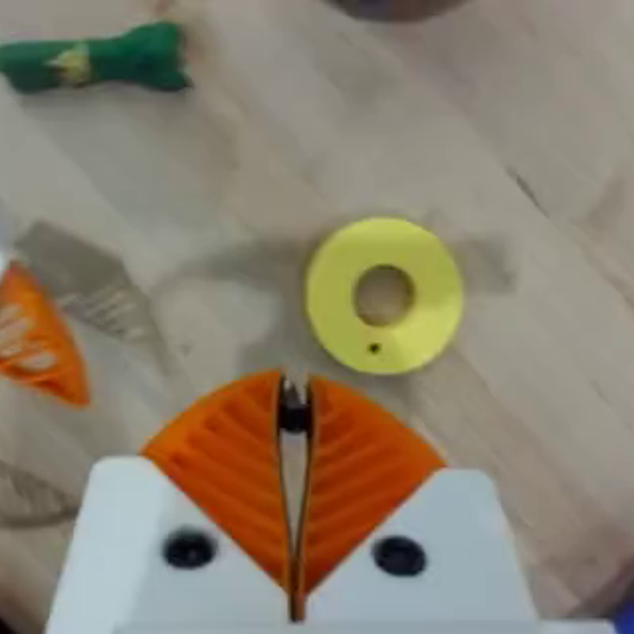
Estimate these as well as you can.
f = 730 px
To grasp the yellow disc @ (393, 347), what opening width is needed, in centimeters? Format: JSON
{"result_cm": 8.9}
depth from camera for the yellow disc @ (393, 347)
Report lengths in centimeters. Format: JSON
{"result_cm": 41.2}
